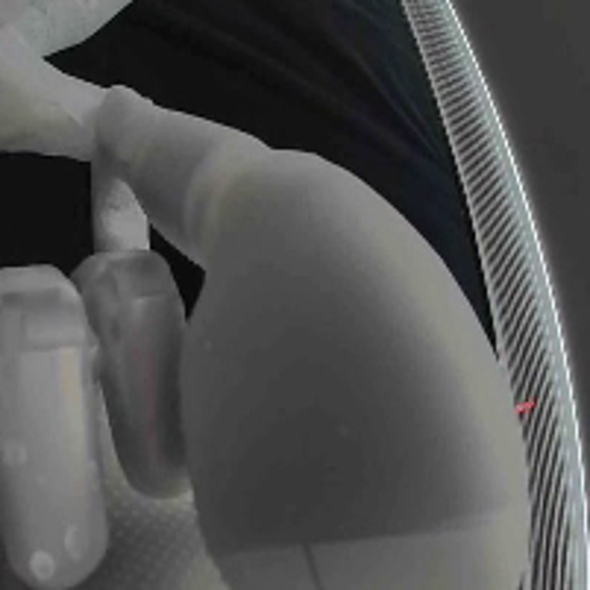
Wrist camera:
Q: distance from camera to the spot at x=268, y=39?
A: 952 millimetres.
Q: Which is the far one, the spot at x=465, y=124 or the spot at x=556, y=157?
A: The spot at x=465, y=124.
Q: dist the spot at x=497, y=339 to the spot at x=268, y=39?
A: 1039 millimetres.
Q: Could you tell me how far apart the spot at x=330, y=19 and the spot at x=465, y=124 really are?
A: 607 millimetres.
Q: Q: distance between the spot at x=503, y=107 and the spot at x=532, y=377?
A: 737 millimetres.
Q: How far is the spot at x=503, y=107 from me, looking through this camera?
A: 1290 millimetres.
